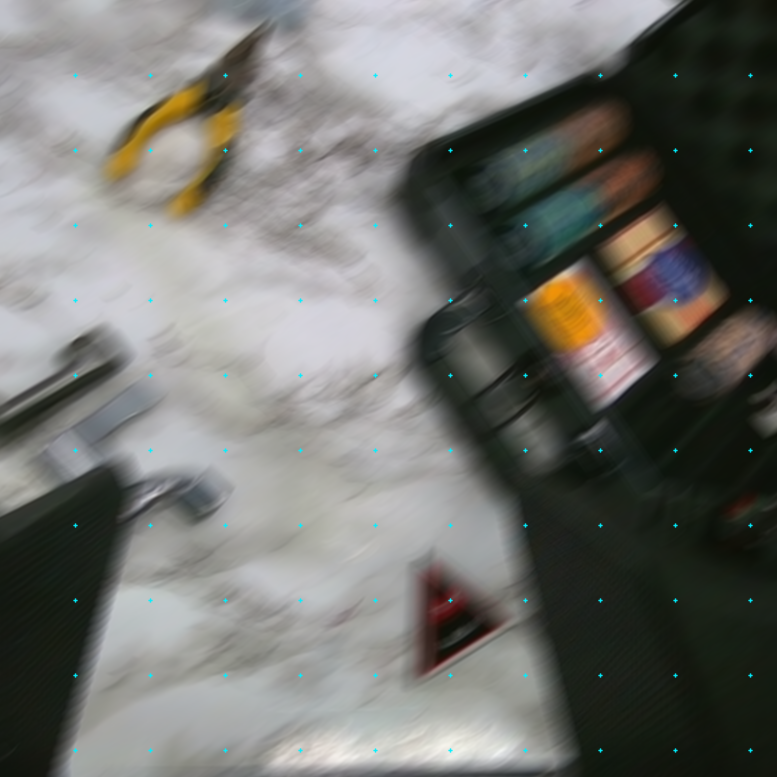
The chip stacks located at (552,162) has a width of 0.04 m.
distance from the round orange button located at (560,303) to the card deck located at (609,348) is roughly 0.05 m
